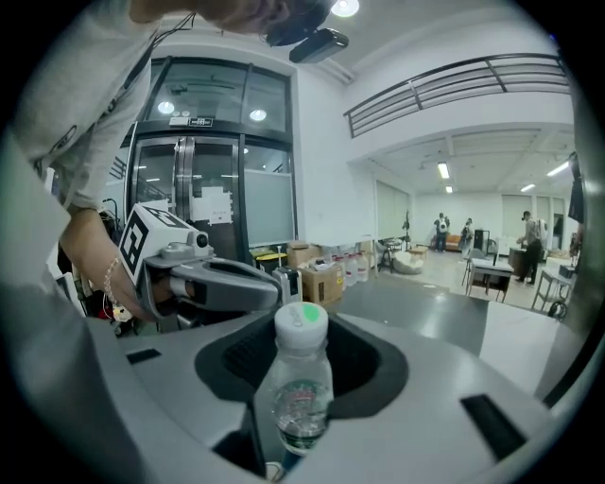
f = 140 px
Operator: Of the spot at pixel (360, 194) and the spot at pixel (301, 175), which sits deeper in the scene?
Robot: spot at pixel (360, 194)
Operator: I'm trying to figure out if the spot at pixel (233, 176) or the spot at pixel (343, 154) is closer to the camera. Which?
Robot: spot at pixel (233, 176)
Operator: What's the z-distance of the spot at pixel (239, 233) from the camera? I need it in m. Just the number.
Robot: 2.04
